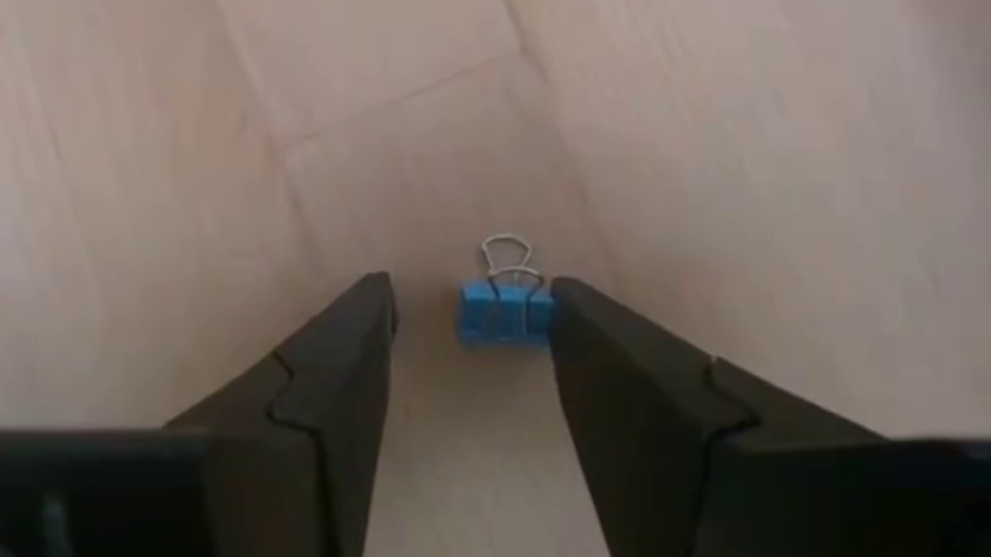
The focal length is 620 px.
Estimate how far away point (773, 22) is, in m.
0.107
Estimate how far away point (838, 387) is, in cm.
10.9
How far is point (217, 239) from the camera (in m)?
0.106
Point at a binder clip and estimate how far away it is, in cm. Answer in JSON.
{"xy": [504, 308], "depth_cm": 10.3}
